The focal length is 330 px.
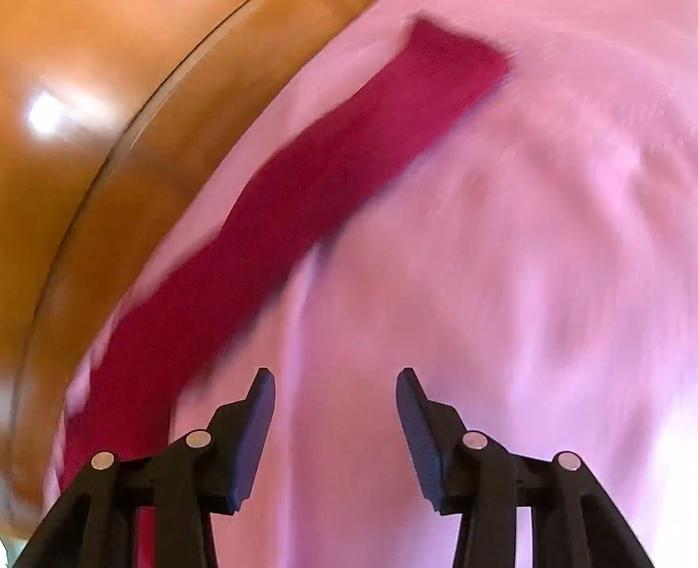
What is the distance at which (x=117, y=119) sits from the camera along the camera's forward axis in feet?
0.990

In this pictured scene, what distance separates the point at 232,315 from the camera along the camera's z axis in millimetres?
203

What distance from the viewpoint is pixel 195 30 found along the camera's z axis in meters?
0.292

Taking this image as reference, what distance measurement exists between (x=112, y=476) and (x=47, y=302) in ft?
1.595

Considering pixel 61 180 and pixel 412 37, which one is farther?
pixel 61 180

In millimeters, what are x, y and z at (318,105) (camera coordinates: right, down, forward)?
(-24, -156, 262)

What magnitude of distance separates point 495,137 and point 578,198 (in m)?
0.057

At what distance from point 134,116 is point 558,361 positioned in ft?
1.521

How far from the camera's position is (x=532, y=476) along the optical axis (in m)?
0.064

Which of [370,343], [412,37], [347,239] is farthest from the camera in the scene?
[412,37]

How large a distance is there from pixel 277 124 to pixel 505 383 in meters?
0.300

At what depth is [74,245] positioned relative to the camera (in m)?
0.340

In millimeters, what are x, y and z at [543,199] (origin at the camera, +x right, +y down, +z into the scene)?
(80, -35, 116)

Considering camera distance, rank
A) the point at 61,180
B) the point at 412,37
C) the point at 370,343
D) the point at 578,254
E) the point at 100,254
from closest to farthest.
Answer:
the point at 578,254 < the point at 370,343 < the point at 412,37 < the point at 61,180 < the point at 100,254

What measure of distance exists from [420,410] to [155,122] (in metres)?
0.431

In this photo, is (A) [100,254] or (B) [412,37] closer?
(B) [412,37]

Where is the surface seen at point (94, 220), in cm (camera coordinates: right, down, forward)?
(-33.7, -8.9, 34.5)

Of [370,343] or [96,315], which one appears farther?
[96,315]

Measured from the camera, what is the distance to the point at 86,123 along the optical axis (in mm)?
278

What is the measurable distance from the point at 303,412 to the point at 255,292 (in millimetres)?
86

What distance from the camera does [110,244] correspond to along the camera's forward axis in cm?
37.4

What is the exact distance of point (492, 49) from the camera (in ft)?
0.546

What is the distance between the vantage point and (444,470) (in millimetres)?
69
